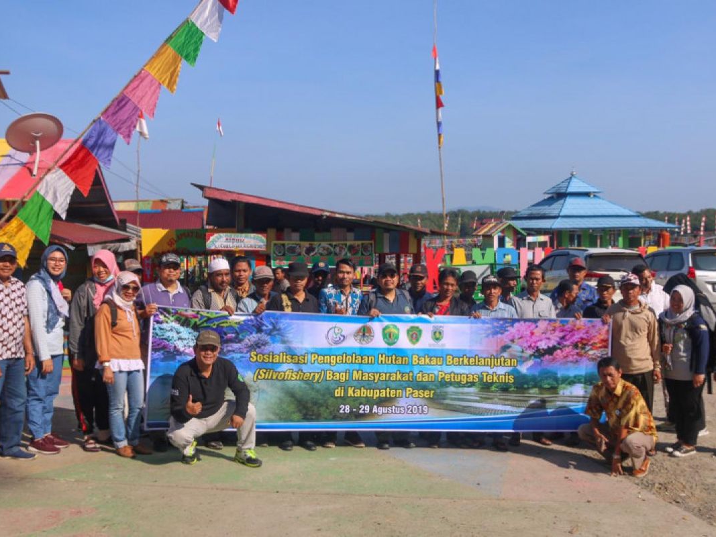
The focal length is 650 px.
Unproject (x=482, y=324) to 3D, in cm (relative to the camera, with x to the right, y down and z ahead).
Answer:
(113, 51, 586)

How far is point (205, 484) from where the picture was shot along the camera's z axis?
477cm

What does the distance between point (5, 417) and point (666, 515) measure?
16.4 feet

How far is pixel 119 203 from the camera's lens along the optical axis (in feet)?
129

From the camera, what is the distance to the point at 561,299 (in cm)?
666

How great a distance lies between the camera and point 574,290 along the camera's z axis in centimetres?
662

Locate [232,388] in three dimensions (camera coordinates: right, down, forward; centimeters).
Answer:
(-101, 98, 528)

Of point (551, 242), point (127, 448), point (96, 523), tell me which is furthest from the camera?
point (551, 242)

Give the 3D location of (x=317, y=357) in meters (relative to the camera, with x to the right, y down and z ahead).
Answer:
(-0.36, 0.78, 5.74)

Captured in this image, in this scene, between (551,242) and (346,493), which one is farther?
(551,242)

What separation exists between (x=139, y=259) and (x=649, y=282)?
12531mm

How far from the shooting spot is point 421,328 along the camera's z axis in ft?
19.0

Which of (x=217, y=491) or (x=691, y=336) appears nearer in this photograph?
(x=217, y=491)

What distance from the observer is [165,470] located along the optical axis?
509cm

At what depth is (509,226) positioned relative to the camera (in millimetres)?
33308

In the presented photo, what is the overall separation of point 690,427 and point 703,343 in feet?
2.54

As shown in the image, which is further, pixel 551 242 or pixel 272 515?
pixel 551 242

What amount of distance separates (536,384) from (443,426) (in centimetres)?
93

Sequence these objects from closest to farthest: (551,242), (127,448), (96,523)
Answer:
(96,523) → (127,448) → (551,242)

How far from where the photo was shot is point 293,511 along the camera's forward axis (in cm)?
430

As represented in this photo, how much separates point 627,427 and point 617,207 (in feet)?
120

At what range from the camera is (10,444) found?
17.3ft

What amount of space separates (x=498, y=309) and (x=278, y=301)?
6.75 feet
